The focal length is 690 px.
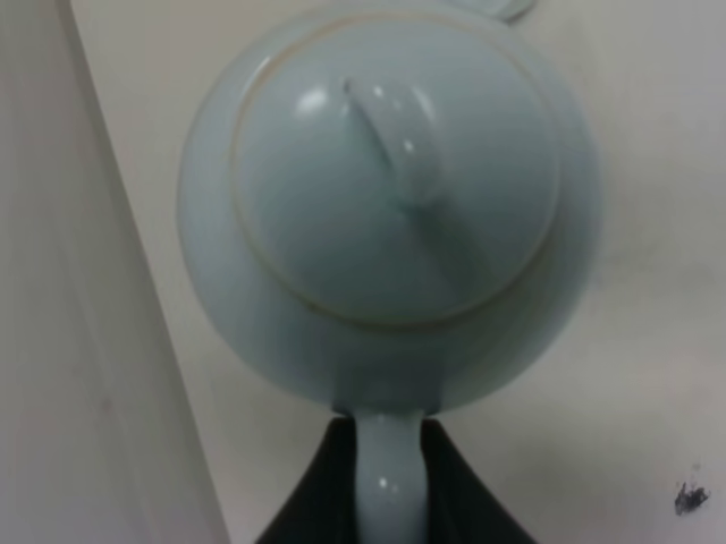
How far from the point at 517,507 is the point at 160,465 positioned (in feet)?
0.59

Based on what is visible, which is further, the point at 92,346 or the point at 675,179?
the point at 92,346

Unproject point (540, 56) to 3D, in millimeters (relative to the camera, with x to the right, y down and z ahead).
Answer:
(55, -66, 215)

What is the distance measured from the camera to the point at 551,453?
8.68 inches

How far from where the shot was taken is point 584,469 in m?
0.21

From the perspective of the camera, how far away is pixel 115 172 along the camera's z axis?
1.125 ft

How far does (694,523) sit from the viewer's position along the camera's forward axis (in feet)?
0.65

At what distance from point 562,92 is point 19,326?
0.27 m

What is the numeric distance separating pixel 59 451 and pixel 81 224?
0.367ft

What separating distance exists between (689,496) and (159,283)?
23.5cm

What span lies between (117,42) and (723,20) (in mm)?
263

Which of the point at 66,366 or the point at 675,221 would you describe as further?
the point at 66,366

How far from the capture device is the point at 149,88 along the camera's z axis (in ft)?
1.05

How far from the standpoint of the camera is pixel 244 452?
0.30m

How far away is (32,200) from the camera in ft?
1.16

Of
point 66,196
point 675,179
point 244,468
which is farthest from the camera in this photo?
point 66,196

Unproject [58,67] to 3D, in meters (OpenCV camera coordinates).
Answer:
(-0.158, -0.106, 0.363)

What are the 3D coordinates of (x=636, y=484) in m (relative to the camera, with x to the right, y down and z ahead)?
(0.081, 0.063, 0.206)

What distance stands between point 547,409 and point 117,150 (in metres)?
0.24

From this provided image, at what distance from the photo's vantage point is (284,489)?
11.31 inches

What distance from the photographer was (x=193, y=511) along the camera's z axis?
0.32 meters

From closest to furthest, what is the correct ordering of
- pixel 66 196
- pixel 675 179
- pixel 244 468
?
pixel 675 179 < pixel 244 468 < pixel 66 196
